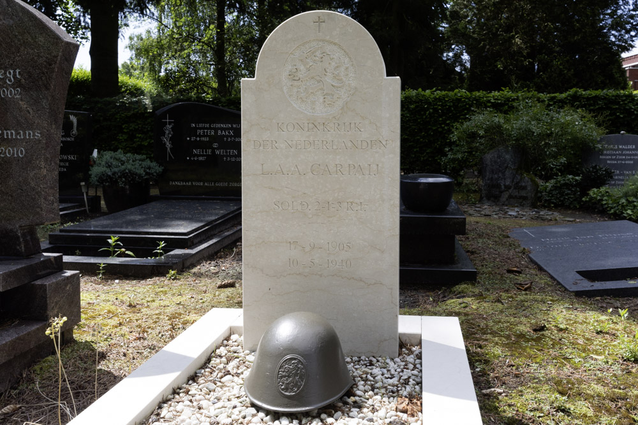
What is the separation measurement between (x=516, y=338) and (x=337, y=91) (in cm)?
230

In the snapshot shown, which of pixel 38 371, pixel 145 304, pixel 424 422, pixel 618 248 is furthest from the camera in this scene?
pixel 618 248

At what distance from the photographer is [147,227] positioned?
7.01 metres

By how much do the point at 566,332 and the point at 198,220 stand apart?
5294 mm

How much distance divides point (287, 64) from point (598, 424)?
9.18 ft

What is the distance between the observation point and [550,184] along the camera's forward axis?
37.1 ft

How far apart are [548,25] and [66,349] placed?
70.6ft

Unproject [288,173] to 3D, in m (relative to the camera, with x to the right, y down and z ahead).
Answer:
(-0.21, -0.26, 3.47)

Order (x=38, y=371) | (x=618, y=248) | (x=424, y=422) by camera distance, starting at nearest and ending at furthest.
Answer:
(x=424, y=422)
(x=38, y=371)
(x=618, y=248)

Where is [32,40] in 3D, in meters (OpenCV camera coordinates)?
(-2.02, -1.22, 3.61)

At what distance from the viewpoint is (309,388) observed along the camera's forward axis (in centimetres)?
266

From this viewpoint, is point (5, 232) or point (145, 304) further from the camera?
point (145, 304)

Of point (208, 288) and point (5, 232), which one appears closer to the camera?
point (5, 232)

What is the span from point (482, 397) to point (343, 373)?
2.91 feet

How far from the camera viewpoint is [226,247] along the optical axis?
7.61 metres

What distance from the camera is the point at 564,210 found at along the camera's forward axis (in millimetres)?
10969

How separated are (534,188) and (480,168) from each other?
1.85m

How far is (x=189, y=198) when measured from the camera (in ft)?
32.2

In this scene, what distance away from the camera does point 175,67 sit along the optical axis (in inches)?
896

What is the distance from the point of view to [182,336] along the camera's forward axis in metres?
3.54

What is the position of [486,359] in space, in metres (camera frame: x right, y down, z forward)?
(1.16, 1.02, 3.54)

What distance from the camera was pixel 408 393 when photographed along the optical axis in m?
2.94

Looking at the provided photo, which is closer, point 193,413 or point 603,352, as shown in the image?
point 193,413
